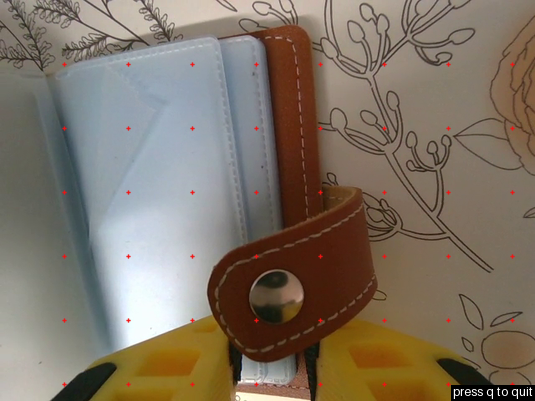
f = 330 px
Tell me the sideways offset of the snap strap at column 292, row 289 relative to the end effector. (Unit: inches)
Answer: right: 0.1 in
